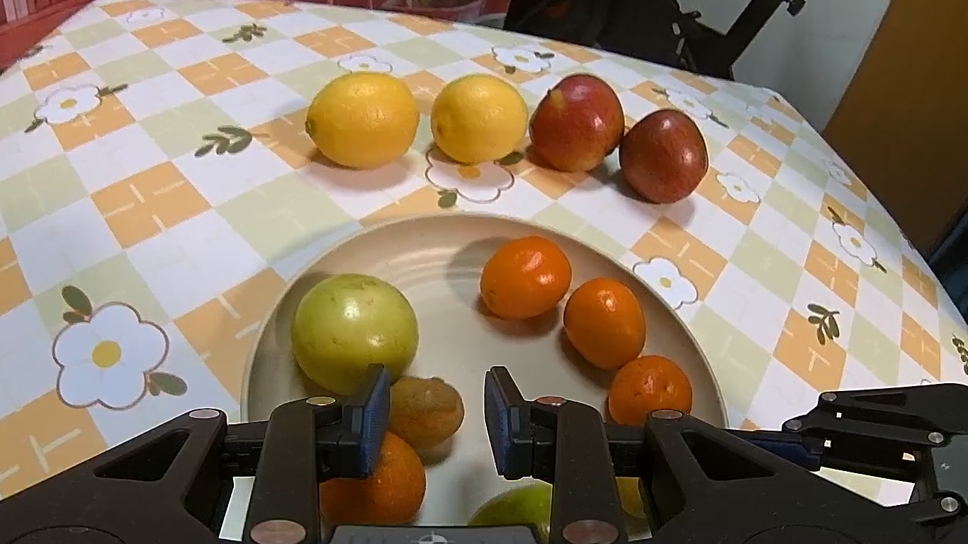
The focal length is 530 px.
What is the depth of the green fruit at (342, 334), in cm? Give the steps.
Real span ≈ 4.6 cm
Opposite edges: (293, 350), (413, 311)
Span in the image = sqrt((413 - 293)^2 + (350 - 311)^2) = 126 px
Depth = focal length * real span / span in the image = 530 * 4.6 / 126 = 19.3 cm
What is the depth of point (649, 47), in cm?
120.8
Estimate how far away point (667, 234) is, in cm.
31.9
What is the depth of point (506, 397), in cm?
12.3
